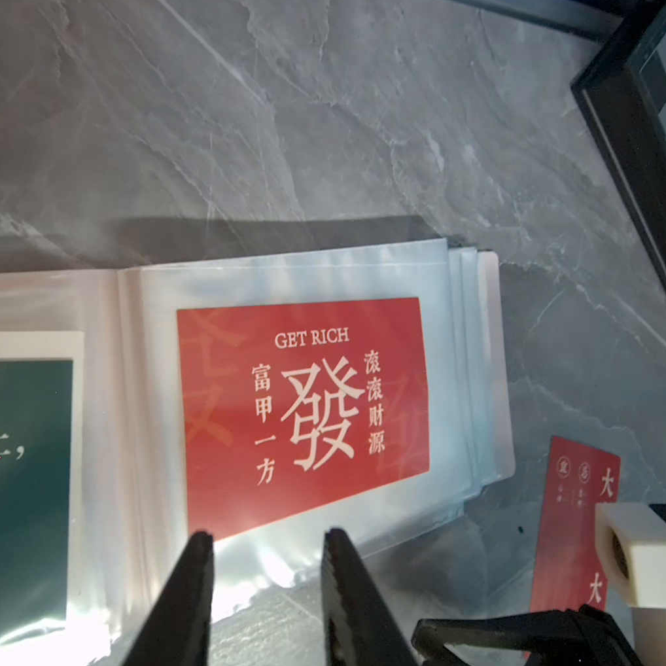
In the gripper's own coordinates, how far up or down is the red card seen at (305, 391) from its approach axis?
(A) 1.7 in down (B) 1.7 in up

(A) 1.7 in down

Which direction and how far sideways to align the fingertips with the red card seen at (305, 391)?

0.6 in to the right.

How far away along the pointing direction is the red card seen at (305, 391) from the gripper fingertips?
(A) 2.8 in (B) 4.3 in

(B) 4.3 in

